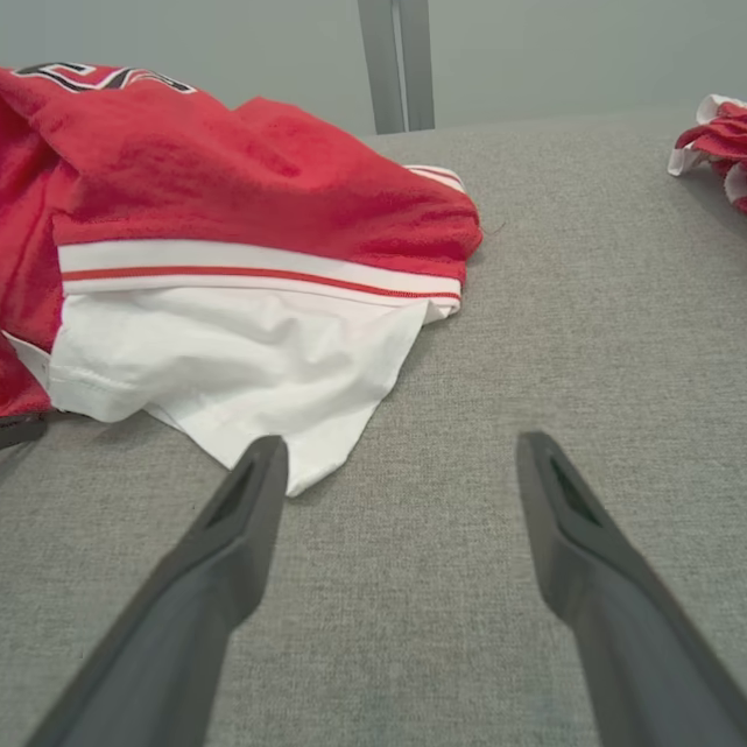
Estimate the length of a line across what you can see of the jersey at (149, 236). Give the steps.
Physical span: about 14.0 cm
Edges: (104, 421), (187, 84)
Span in pixels = sqrt((187 - 104)^2 + (421 - 84)^2) = 347 px
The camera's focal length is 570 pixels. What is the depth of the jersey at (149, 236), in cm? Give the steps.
Depth = focal length * physical span / span in pixels = 570 * 14.0 / 347 = 23.0 cm
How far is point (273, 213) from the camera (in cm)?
23.0
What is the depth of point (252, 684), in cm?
17.1
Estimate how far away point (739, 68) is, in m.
0.648
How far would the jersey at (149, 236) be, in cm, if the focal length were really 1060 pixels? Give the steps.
Depth = focal length * physical span / span in pixels = 1060 * 14.0 / 347 = 42.8 cm
